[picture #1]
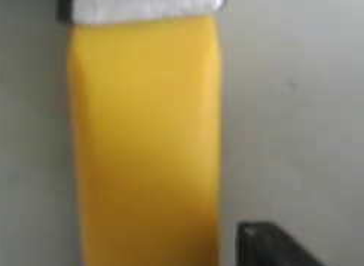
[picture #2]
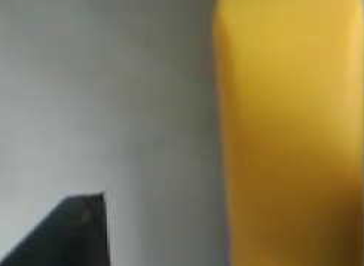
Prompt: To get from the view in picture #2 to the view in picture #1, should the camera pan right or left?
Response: right

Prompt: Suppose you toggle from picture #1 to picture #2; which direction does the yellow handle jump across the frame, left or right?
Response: right

